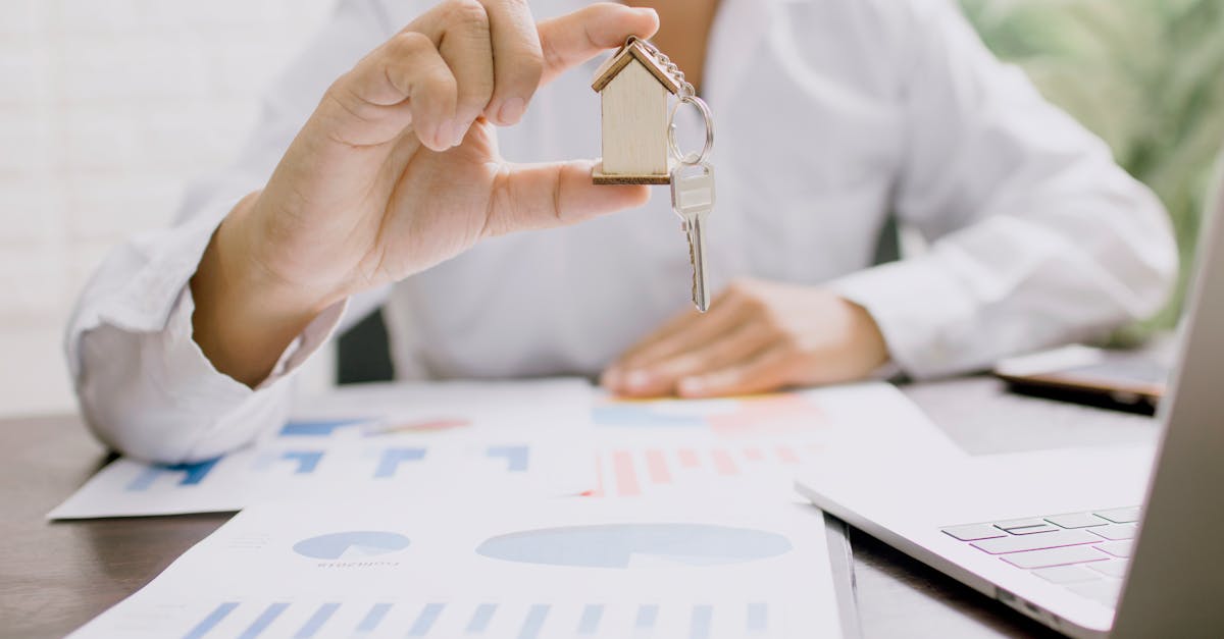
Between the shirt cuff at <225, 389> and the wooden house keychain, which is nearer the lens? Answer: wooden house keychain
Do you know how wide the shirt cuff at <225, 389> is? In millimetres, please. Number only. Answer: 79
how long the wooden house keychain is? In millimetres, please. Number only. Answer: 94
what length is the metal key at <694, 218>
In millimetres, please. Number only. Answer: 51
How much distance separates the camera from the metal key at <694, 218>? In millimetres, please. Number only. Answer: 494
